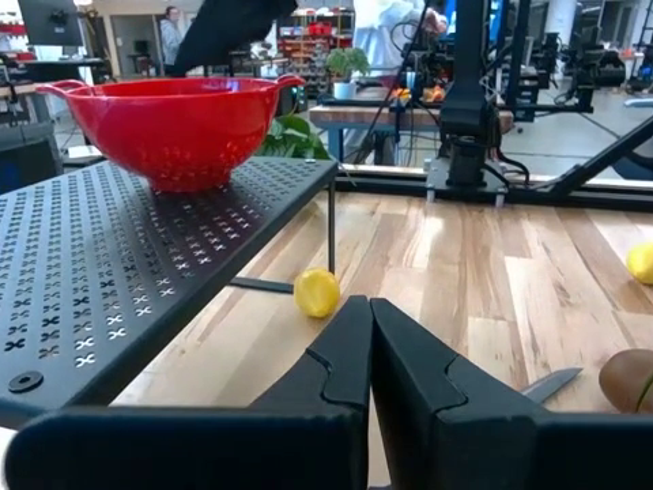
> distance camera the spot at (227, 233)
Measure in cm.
24.8 cm
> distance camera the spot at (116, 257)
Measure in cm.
21.9 cm
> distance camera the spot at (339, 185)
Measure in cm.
78.7 cm
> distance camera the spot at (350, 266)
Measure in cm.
49.7 cm
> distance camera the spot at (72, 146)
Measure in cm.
350.1 cm
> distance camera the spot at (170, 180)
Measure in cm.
31.4 cm
